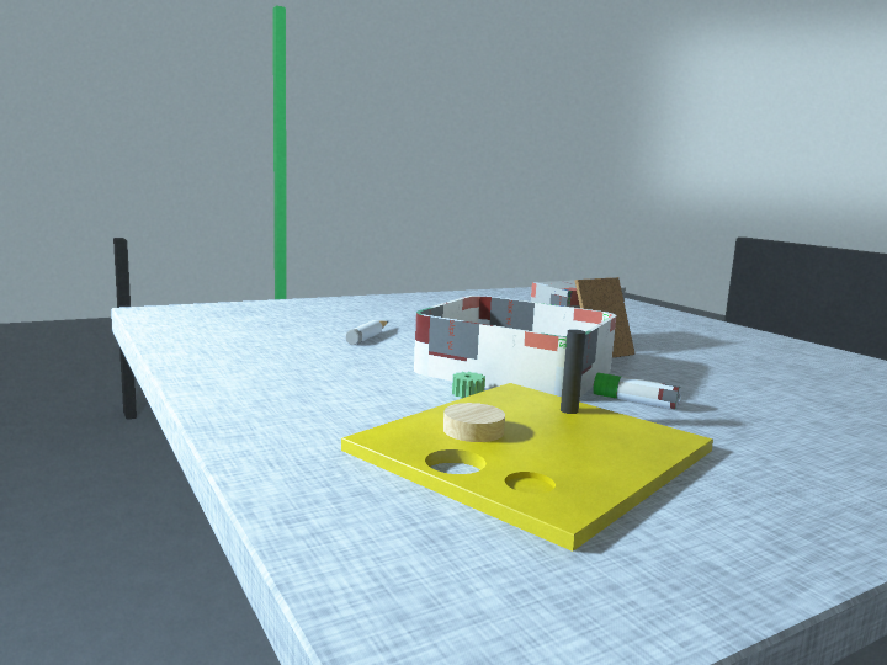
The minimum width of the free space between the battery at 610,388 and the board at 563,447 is 4.2 cm.
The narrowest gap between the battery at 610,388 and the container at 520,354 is 0.7 cm.
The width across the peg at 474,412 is 3.9 cm.
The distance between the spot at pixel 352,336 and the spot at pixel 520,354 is 20.1 cm.
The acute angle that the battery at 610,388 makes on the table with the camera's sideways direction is 27 degrees.
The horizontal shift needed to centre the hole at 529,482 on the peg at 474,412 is 7.9 cm.
